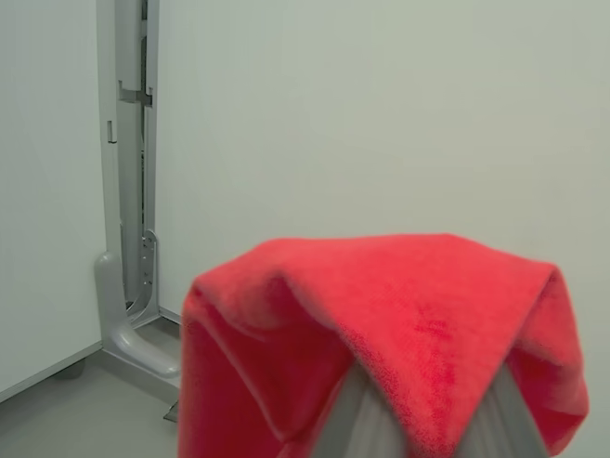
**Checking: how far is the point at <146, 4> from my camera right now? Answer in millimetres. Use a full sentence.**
Measured from the camera, the point at <146, 4> is 784 mm away.

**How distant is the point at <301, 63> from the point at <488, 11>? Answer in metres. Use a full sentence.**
The direct distance between the point at <488, 11> and the point at <301, 63> works out to 0.278 m.

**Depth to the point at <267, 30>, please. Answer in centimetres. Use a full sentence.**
The range from the camera to the point at <267, 30> is 69.4 cm.

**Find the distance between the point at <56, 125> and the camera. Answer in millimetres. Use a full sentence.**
The depth of the point at <56, 125> is 693 mm.

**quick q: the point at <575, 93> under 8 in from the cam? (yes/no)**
No.

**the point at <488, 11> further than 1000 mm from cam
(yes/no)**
No.

